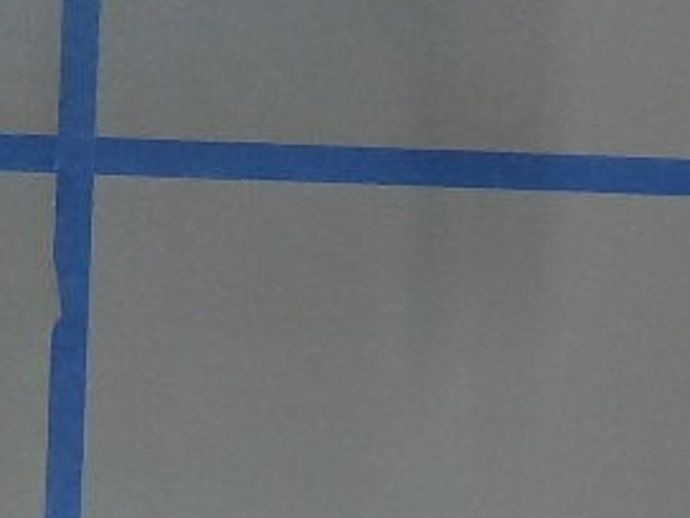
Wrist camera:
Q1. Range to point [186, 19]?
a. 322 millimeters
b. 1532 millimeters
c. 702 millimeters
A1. a

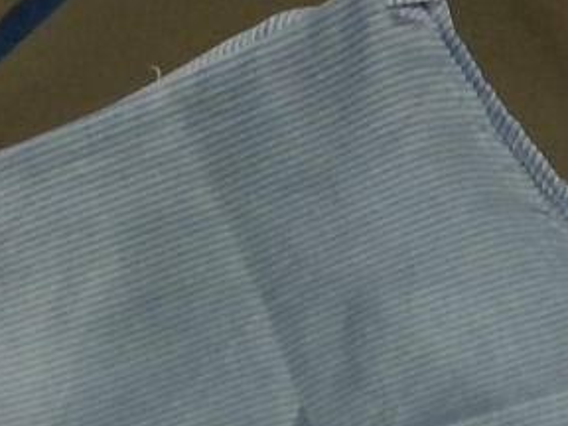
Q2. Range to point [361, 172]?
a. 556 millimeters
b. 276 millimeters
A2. b

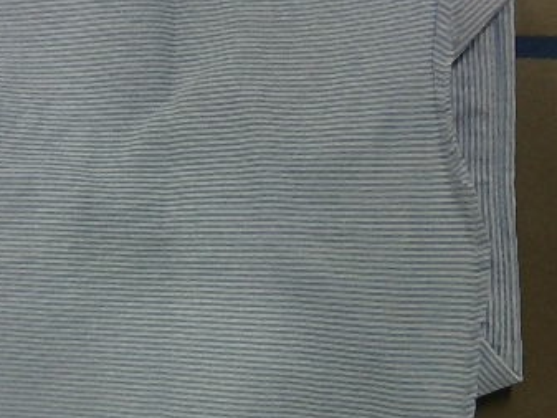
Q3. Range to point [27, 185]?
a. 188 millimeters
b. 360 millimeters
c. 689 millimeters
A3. b

